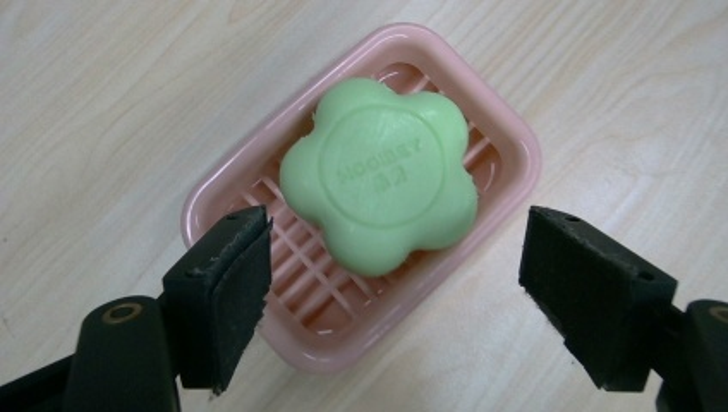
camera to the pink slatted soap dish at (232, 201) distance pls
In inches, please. 5.6 in
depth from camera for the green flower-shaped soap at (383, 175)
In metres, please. 0.114 m
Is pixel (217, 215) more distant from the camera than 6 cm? yep
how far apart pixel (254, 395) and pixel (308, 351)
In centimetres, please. 4.8 cm
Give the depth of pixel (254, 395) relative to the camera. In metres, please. 0.156 m
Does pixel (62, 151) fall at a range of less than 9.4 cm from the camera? nope
